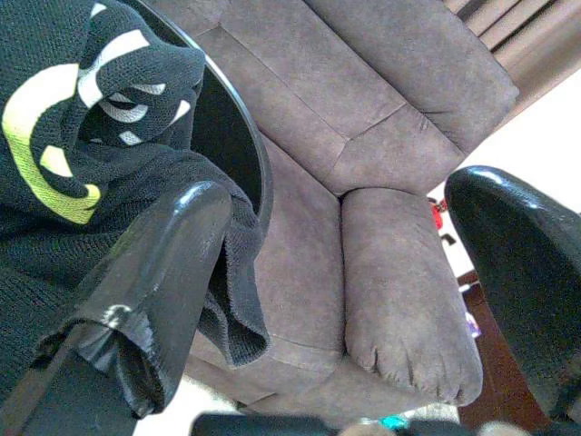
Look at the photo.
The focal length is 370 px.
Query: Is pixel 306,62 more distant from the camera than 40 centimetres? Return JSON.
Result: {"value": true}
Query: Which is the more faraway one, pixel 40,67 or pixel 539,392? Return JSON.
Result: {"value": "pixel 40,67"}
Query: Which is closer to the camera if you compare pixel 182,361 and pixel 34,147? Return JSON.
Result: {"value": "pixel 182,361"}
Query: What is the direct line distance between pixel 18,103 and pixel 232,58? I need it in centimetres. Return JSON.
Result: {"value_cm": 81.5}
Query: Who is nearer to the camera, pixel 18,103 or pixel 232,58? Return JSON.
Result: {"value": "pixel 18,103"}
